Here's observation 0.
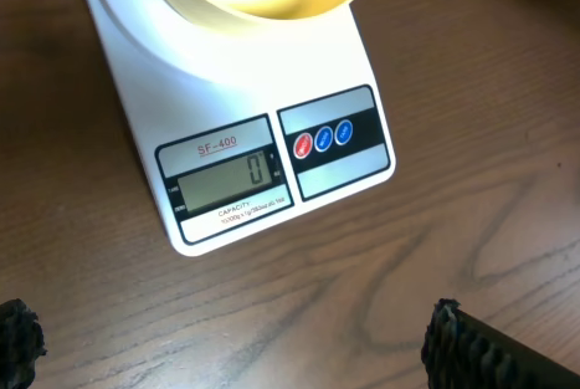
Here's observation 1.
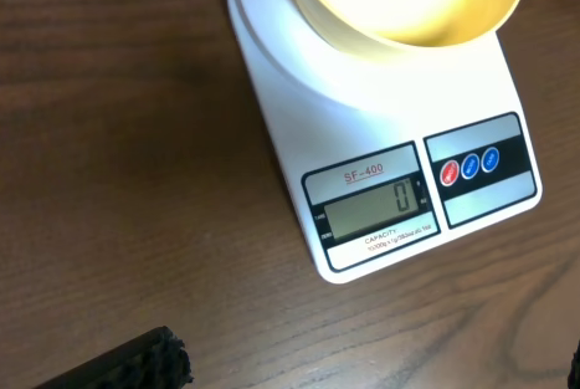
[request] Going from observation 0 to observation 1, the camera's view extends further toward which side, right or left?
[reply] left
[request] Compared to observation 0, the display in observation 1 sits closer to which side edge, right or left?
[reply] right
